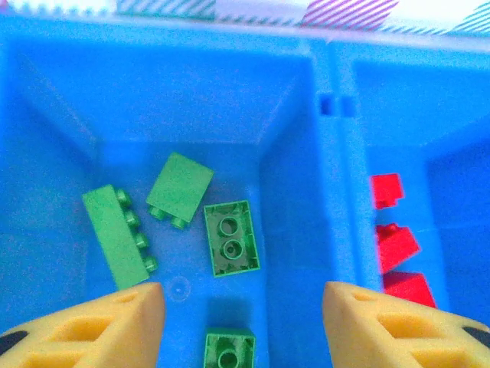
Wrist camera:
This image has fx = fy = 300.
From the camera's viewpoint, should the red lego at (387,185) be moved left or right to close the sideways gap to the green lego at (116,222)?
Answer: Left
To list the red lego at (387,185) ahead of the green lego at (116,222) when naming things across the image from one edge to the other, which edge, right or left, do you begin at?
Answer: Right
